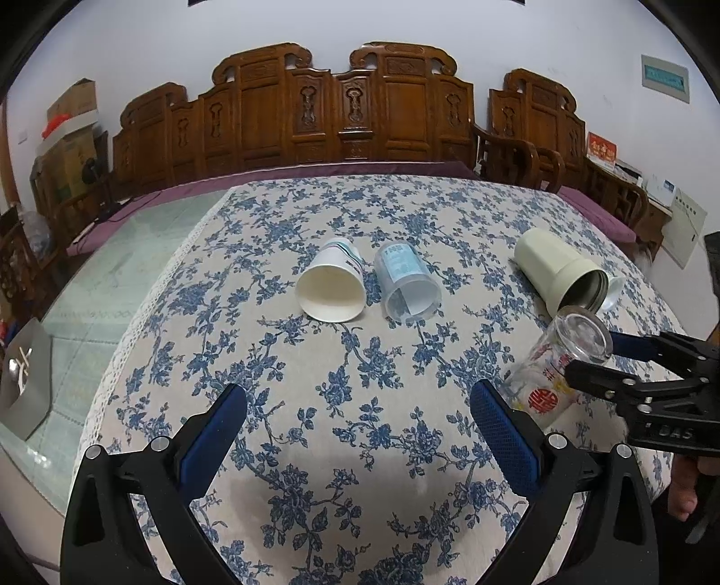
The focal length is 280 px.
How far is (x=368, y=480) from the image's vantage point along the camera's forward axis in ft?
0.576

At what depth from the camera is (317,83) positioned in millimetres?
988

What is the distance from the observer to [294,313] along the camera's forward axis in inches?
11.92

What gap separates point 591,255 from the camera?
1.371 ft

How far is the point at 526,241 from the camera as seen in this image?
322 mm

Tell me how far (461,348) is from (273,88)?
4.621 ft

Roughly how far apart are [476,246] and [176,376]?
447 millimetres

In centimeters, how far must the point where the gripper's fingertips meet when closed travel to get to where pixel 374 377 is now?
11.7

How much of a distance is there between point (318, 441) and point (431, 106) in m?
1.419

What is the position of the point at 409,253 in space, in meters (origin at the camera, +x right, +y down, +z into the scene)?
(0.054, -0.056, 0.291)

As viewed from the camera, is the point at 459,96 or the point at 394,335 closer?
the point at 394,335

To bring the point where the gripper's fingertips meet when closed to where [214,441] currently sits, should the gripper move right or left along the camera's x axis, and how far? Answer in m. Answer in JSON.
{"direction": "left", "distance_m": 0.051}

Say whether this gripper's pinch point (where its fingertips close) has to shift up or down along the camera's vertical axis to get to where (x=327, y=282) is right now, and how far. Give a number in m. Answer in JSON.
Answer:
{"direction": "up", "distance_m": 0.057}

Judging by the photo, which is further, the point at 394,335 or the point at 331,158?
the point at 331,158

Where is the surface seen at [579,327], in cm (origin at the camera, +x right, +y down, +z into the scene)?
(15.2, 1.5, 14.7)

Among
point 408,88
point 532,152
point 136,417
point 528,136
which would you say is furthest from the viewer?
point 528,136

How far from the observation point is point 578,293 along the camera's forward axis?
28.1 centimetres

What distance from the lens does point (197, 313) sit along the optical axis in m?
0.301

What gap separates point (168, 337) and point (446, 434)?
1.029ft

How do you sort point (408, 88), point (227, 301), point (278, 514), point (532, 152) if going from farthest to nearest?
point (408, 88), point (532, 152), point (227, 301), point (278, 514)

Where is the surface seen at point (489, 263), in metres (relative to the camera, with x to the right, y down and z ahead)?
(0.192, -0.062, 0.376)

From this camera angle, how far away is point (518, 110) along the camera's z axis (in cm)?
101.7

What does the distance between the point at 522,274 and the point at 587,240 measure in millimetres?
321

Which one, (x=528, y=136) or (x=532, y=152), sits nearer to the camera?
(x=532, y=152)

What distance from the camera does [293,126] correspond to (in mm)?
1095

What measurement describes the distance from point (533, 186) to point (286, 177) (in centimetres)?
94.3

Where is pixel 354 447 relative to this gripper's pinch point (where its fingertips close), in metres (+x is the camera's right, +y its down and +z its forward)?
(-0.004, 0.075, 0.064)
